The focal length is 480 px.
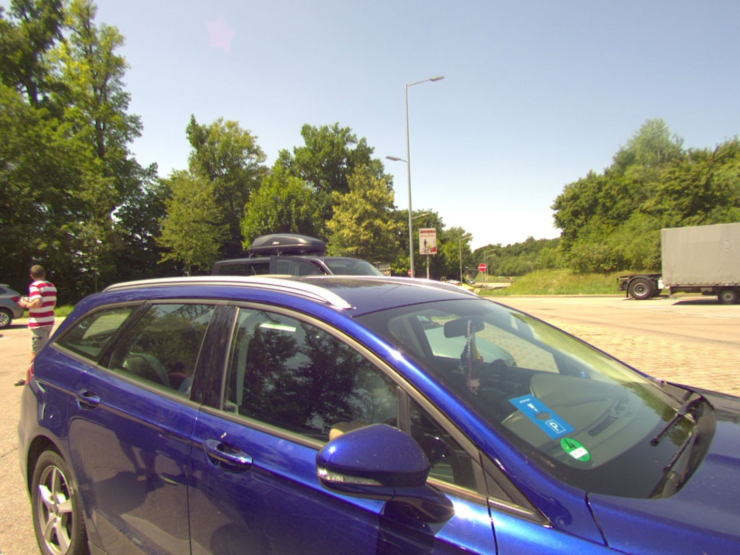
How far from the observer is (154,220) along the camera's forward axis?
1473 inches

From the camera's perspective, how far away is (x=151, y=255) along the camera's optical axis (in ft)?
124

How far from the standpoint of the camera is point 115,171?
3447cm

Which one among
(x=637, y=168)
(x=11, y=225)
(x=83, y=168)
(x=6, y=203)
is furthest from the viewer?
(x=637, y=168)

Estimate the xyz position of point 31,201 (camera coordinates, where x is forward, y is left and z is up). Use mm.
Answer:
(23491, 17269, 3789)

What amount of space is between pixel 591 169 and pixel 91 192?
44.6 metres

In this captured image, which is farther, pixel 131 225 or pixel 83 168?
pixel 131 225

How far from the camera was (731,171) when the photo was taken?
3878 centimetres

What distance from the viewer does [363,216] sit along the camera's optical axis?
1012 inches

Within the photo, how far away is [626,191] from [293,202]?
34.6 m

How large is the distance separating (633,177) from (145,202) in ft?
138

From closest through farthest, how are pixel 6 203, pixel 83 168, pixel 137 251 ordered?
pixel 6 203 < pixel 83 168 < pixel 137 251

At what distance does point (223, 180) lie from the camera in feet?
152

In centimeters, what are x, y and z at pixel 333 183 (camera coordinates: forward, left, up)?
(7460, 579, 1412)

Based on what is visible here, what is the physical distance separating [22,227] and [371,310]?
2795cm

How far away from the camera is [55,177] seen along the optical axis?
2712cm

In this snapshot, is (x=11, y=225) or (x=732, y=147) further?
(x=732, y=147)

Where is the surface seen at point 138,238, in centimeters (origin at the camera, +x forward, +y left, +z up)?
(4063, 2010, 324)

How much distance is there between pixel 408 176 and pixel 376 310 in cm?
2553

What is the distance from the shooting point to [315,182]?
2830 inches

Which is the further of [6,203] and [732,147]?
[732,147]

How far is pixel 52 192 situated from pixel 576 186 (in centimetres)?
4711

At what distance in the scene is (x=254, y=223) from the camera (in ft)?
114
